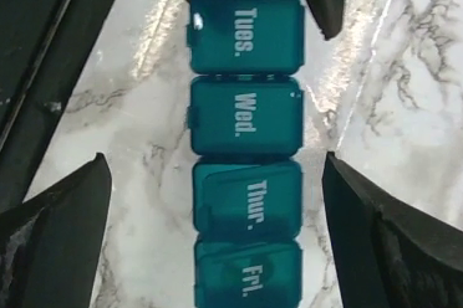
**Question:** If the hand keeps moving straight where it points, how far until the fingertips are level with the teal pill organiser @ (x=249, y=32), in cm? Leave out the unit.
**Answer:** 4.5

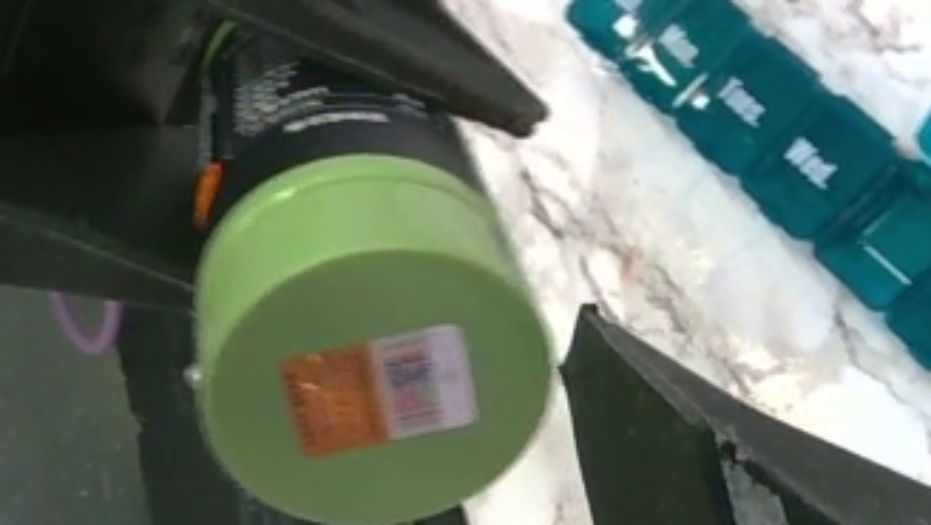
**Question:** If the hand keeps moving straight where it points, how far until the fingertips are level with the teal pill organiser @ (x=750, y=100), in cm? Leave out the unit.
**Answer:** 15.8

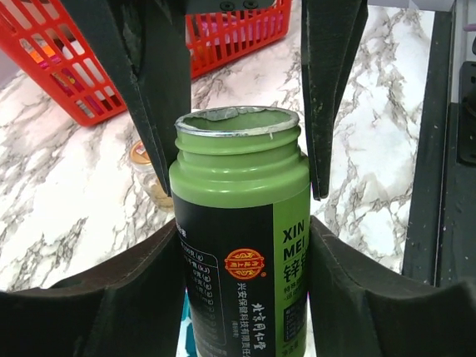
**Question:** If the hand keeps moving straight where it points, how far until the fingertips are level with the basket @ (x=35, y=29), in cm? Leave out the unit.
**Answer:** 27.6

